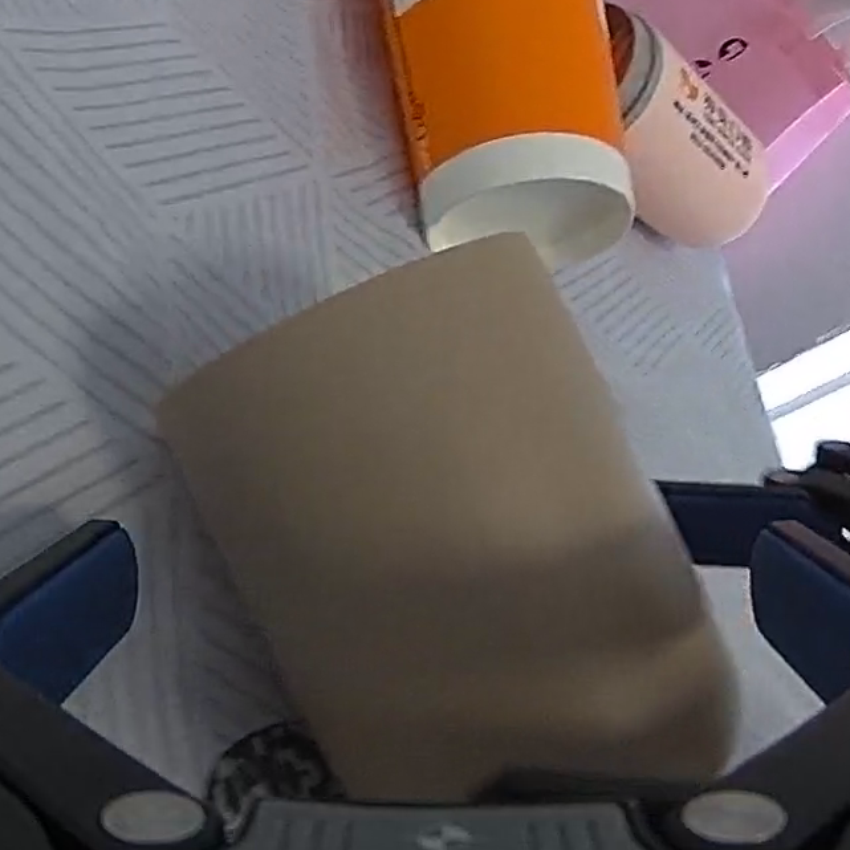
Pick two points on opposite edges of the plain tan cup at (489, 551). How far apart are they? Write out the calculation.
True size ≈ 6.4 cm
Edge pixels: (272, 654), (645, 478)
Size in the image = √((645 - 272)² + (654 - 478)²) = 412 px
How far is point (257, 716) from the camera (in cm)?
16.5
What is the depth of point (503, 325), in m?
0.145
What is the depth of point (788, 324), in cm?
91.2
